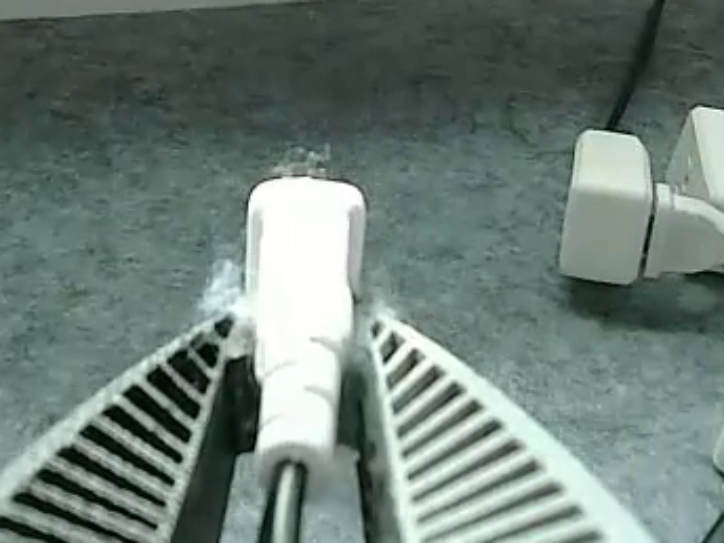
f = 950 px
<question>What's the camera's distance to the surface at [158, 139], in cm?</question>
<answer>Roughly 31.5 cm.</answer>
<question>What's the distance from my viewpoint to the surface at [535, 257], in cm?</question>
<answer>28.4 cm.</answer>
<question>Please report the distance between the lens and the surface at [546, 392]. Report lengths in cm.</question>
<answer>I'd estimate 24.7 cm.</answer>
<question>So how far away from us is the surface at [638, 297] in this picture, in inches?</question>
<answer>10.8 in, roughly.</answer>
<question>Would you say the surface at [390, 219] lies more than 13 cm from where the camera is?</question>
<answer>yes</answer>
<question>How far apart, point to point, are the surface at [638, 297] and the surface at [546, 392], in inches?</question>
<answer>I'd say 1.9 in.</answer>
